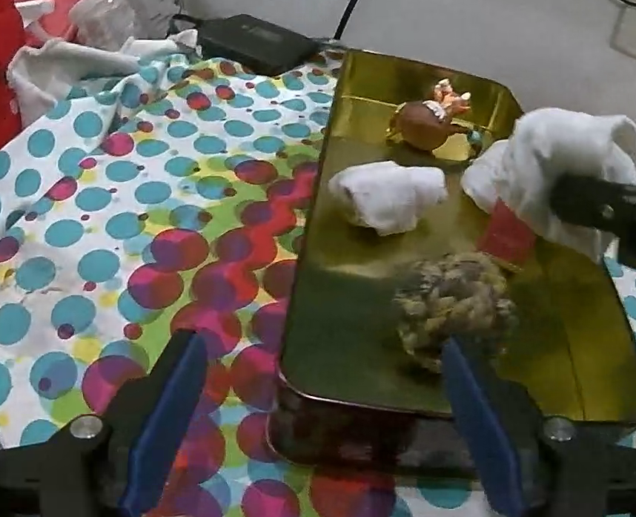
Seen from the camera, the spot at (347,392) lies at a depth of 0.197 m.
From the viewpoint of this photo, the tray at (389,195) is 0.252 m away.
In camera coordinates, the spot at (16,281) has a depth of 0.208 m.
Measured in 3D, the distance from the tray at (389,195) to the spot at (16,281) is 0.213 m.
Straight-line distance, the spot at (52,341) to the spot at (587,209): 0.238 m.
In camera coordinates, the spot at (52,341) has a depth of 0.189 m.
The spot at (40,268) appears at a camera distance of 0.218 m.
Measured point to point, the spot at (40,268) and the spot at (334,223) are 0.174 m apart.
